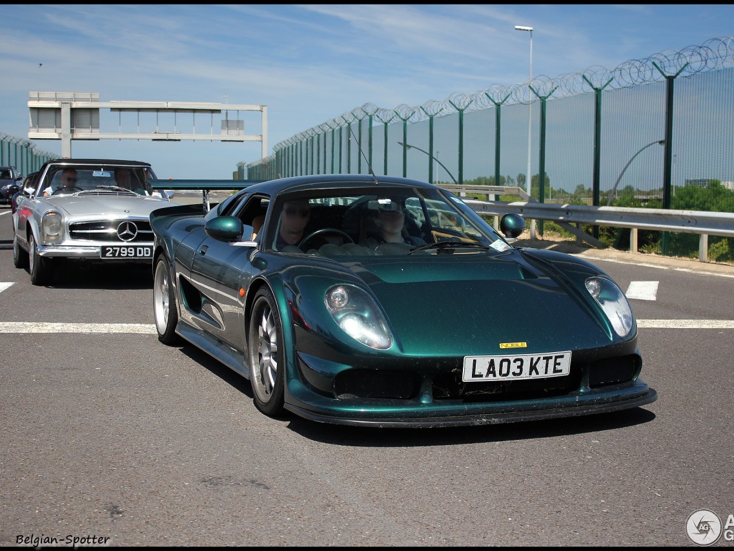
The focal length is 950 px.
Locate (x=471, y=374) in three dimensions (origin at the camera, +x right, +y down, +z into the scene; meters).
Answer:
(0.46, 0.44, 4.17)

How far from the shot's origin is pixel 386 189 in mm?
5773

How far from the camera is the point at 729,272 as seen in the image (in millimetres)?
11670

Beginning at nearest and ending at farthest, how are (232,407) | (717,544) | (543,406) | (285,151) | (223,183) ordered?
(717,544) → (543,406) → (232,407) → (223,183) → (285,151)

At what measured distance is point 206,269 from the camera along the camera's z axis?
5.94 metres

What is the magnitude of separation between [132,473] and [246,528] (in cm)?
83

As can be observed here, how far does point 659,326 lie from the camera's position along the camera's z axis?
7.71 meters

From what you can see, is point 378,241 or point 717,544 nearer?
point 717,544

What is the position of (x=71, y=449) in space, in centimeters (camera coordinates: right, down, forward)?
(-131, 77, 420)

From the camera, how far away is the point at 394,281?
4.66m

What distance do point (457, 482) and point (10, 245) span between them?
13444 mm

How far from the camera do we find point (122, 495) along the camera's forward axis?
11.6 feet

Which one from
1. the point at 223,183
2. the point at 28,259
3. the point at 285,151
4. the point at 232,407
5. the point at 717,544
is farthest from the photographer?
the point at 285,151

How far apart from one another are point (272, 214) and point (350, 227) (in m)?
0.46

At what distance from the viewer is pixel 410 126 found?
83.7 ft

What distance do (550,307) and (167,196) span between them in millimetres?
8488

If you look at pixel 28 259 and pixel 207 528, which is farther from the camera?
pixel 28 259

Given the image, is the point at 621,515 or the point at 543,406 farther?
the point at 543,406

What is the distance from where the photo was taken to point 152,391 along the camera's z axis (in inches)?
213

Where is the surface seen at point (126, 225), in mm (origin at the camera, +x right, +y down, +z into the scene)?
(-2574, -533, 10165)

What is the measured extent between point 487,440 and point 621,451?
0.59 meters

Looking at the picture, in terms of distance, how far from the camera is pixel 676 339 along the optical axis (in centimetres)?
710

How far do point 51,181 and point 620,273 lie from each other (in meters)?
7.09
